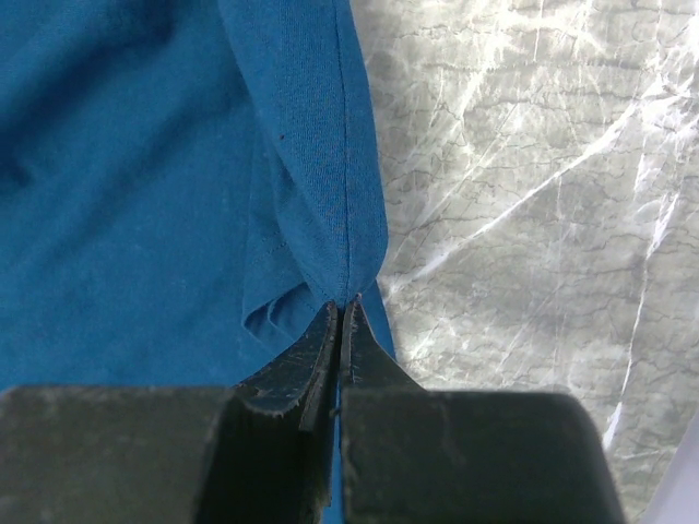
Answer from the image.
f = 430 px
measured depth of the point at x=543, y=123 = 19.3 centimeters
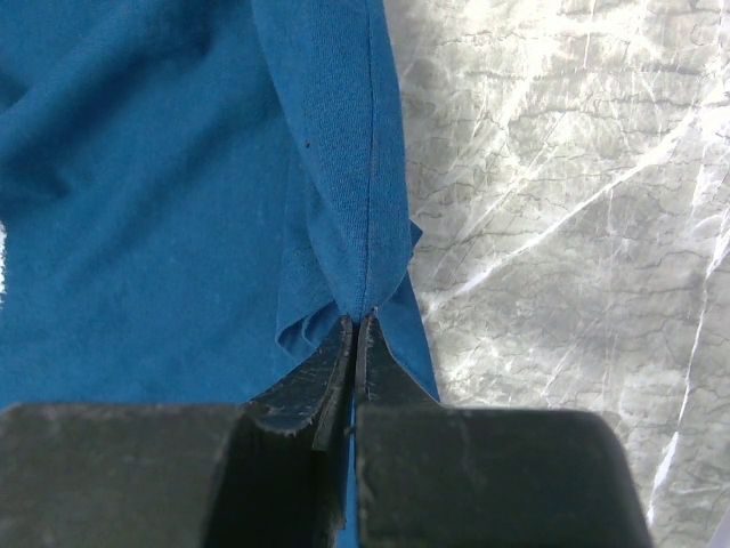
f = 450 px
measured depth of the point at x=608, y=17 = 18.1 centimeters
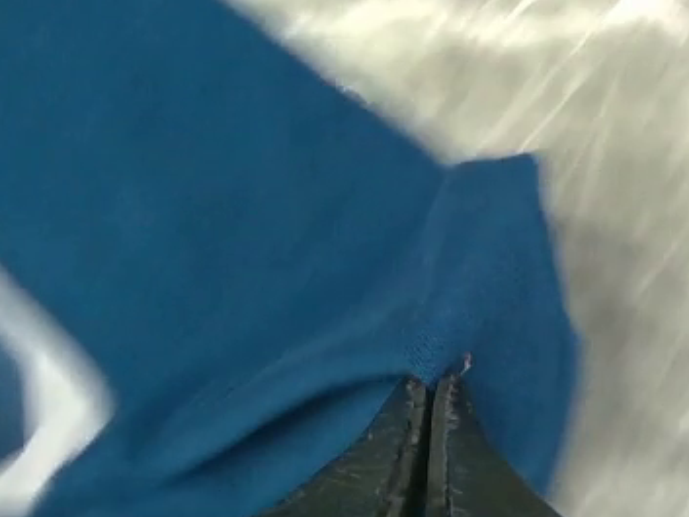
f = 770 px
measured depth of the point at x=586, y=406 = 22.3 centimeters
